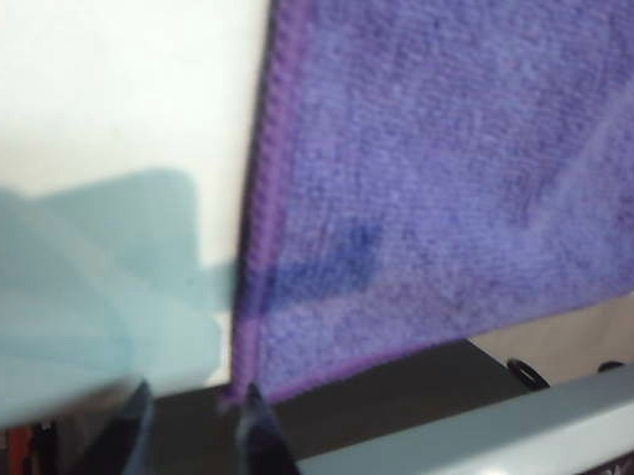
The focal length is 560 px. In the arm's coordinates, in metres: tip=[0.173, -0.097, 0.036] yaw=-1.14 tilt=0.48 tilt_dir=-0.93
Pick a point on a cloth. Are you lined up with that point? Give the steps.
Cloth: pixel (445, 193)
Where the gripper would land: (172, 355)
Gap right in the image ≈ 0.060 m
Gap up in the image ≈ 0.024 m
Image right, in the arm's axes = (cos(yaw), sin(yaw)) = (cos(-1.14), sin(-1.14)) = (0.418, -0.909)
Image up, in the arm's axes = (-sin(yaw), cos(yaw)) = (0.909, 0.418)
Move = gap right · image right + gap up · image up = 0.060 · (0.418, -0.909) + 0.024 · (0.909, 0.418) = (0.047, -0.045) m
Goal = tip + move = (0.173, -0.097) + (0.047, -0.045) = (0.220, -0.142) m
Length of the move = √(0.047² + (-0.045)²) = 0.065 m
Lined up (within 0.02 m)? 0.065 ≥ 0.02, so no
